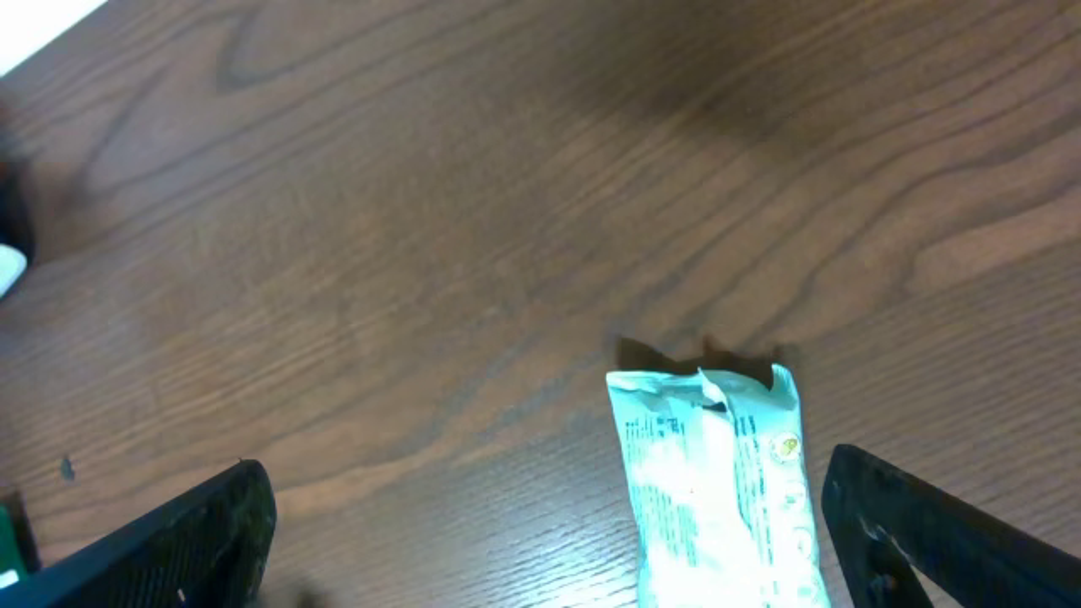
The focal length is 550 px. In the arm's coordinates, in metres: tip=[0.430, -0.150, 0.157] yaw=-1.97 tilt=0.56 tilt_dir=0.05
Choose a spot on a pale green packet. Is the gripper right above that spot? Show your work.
Pale green packet: pixel (711, 429)
Spot straight below the gripper: (625, 406)
Error right in the image ≈ 0.036 m
Error up in the image ≈ -0.008 m
Image right, in the arm's axes = (cos(yaw), sin(yaw)) = (cos(-1.97), sin(-1.97)) = (-0.389, -0.921)
Image up, in the arm's axes = (-sin(yaw), cos(yaw)) = (0.921, -0.389)
Move = error right * image right + error up * image up = 0.036 * (-0.389, -0.921) + (-0.008) * (0.921, -0.389) = (-0.021, -0.030) m
New position = tip + move = (0.430, -0.150) + (-0.021, -0.030) = (0.409, -0.180) m
Distance to move = sqrt((-0.021)^2 + (-0.030)^2) = 0.037 m
Lined up (within 0.02 m)? 0.037 >= 0.02, so no
